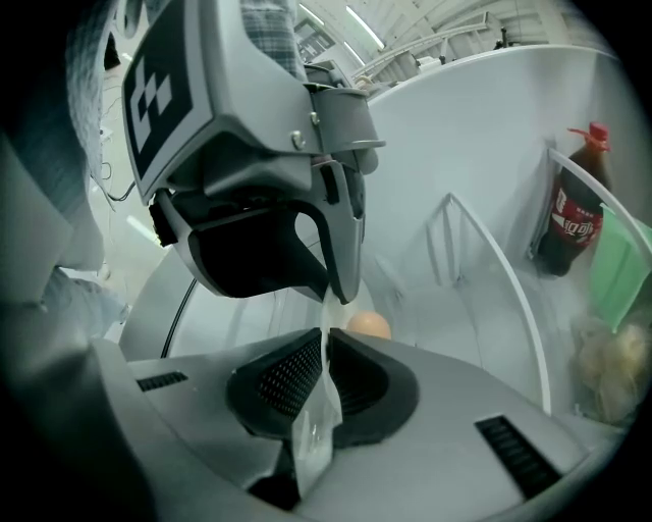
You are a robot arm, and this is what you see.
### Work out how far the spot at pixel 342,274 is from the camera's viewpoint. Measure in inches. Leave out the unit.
4.8

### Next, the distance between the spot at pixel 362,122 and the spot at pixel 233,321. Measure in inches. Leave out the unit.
10.4

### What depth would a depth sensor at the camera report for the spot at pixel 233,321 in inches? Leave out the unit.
7.8

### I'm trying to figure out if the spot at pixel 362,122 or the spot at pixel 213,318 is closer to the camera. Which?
spot at pixel 362,122

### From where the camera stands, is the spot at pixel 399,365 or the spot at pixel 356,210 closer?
spot at pixel 399,365

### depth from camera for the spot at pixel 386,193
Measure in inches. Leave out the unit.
7.5

